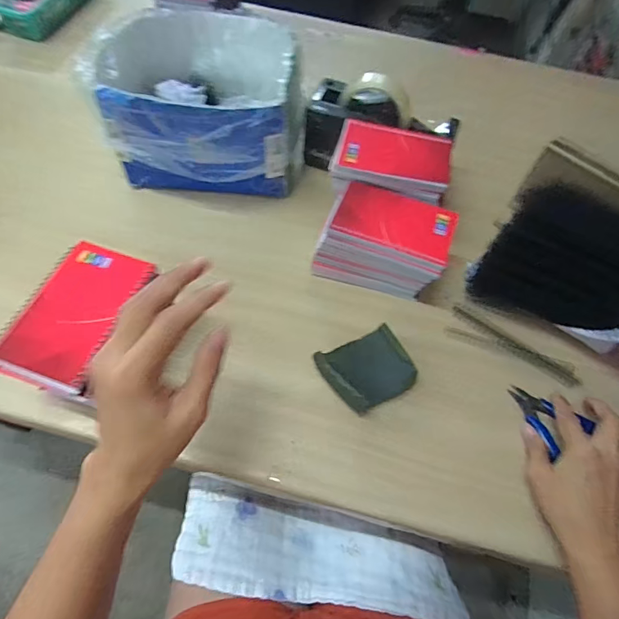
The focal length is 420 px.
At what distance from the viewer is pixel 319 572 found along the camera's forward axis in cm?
50.7

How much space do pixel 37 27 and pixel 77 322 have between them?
0.673 metres

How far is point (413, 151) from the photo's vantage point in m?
0.523

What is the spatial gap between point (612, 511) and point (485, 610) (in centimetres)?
101.4

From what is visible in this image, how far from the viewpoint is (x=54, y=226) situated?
0.543m

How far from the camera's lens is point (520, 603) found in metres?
1.081

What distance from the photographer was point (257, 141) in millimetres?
492

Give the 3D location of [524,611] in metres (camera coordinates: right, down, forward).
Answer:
(0.556, 0.782, 1.072)

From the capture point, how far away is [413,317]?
19.78 inches

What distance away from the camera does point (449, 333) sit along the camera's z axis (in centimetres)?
49.8

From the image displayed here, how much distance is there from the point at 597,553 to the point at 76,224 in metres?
0.667

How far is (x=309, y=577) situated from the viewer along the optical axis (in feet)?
1.654

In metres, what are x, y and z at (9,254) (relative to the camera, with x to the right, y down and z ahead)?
(-0.371, -0.068, 0.518)

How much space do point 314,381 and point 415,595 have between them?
0.273m

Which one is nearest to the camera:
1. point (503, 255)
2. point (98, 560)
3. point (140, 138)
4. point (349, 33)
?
point (98, 560)

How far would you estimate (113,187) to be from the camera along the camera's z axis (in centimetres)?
59.0

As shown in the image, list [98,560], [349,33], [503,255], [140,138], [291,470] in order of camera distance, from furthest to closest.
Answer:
[349,33], [503,255], [140,138], [291,470], [98,560]

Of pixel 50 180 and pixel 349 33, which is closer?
pixel 50 180

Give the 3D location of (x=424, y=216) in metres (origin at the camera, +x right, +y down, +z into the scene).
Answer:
(0.129, -0.104, 0.473)

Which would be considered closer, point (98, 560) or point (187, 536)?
point (98, 560)

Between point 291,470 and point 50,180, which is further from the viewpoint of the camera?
point 50,180

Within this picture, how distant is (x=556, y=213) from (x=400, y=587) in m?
0.471

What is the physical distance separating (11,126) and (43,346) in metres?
0.477
